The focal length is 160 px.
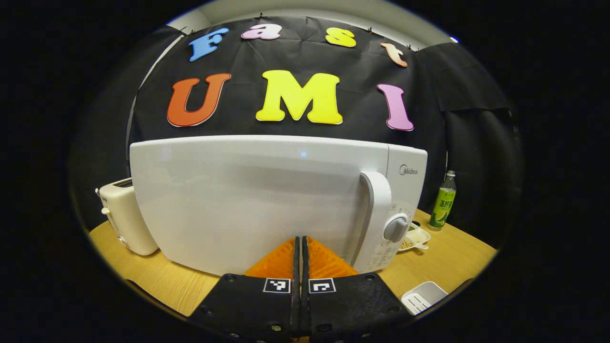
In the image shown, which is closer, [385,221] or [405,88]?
[385,221]

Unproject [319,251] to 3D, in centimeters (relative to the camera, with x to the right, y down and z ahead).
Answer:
(1.4, 7.4, 11.2)

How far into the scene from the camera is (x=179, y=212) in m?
0.127

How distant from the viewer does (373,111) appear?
55.3 cm

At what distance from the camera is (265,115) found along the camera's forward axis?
0.529 metres

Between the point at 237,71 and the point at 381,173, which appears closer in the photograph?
the point at 381,173

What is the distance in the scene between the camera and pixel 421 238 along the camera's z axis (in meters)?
0.259

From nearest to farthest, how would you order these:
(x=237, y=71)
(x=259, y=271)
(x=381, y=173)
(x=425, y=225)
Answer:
1. (x=259, y=271)
2. (x=381, y=173)
3. (x=425, y=225)
4. (x=237, y=71)

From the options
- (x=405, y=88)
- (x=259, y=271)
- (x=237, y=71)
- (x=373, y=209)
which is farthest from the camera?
(x=405, y=88)

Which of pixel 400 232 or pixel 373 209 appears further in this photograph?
pixel 400 232

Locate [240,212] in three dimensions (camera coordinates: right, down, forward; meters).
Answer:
(-0.059, 0.042, 0.132)

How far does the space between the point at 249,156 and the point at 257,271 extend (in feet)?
0.333

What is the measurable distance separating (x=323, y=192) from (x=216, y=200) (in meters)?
0.101

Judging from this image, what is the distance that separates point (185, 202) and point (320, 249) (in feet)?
0.480

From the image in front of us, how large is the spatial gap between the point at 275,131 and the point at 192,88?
471mm

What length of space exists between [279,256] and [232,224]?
0.061m

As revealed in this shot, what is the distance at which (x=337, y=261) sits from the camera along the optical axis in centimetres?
9.4

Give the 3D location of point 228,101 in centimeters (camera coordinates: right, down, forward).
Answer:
(-29.7, -32.8, 49.1)

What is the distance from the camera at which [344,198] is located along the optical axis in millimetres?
136

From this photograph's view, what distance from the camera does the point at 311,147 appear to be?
0.409 ft

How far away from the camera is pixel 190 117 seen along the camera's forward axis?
0.457 metres

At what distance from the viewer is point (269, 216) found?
0.441 feet

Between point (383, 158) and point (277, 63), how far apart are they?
2.222ft
